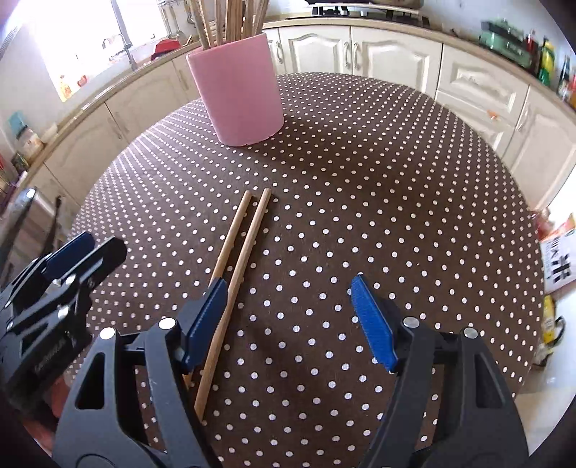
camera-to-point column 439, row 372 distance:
8.0 centimetres.
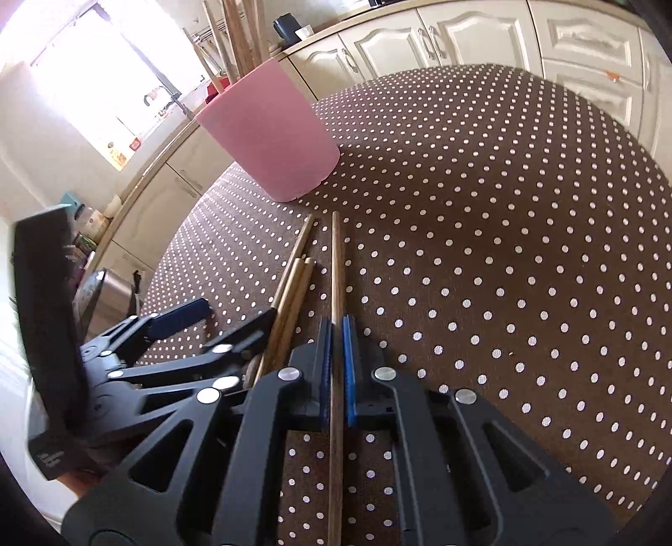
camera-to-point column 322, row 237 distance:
17.3 centimetres.
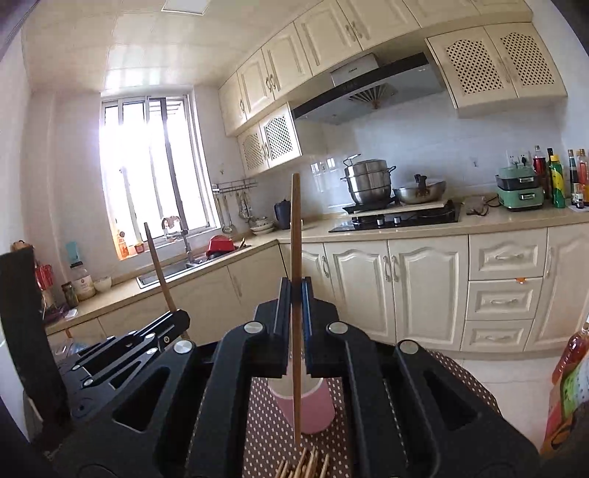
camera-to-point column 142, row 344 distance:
10.3 centimetres.
